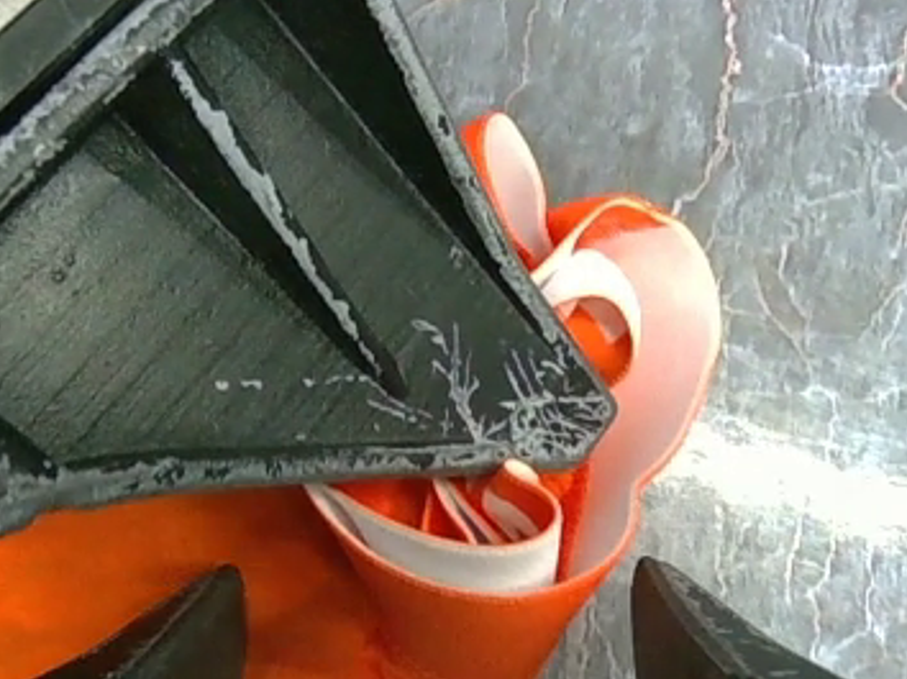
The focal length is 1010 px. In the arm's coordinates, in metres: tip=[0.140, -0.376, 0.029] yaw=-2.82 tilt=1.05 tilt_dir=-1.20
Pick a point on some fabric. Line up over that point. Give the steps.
Fabric: pixel (411, 603)
Spot straight below the gripper: (439, 593)
Gap right in the picture ≈ -0.001 m
Gap up in the picture ≈ -0.003 m
Picture right, in the arm's axes = (cos(yaw), sin(yaw)) = (cos(-2.82), sin(-2.82)) = (-0.949, -0.316)
Picture up, in the arm's axes = (-sin(yaw), cos(yaw)) = (0.316, -0.949)
Move = gap right × picture right + gap up × picture up = -0.001 × (-0.949, -0.316) + (-0.003) × (0.316, -0.949) = (0.000, 0.003) m
Target = tip + move = (0.140, -0.376) + (0.000, 0.003) = (0.140, -0.373) m
Length of the move = √(0.000² + 0.003²) = 0.003 m
Already lined up (within 0.02 m)? 0.003 < 0.02, so yes
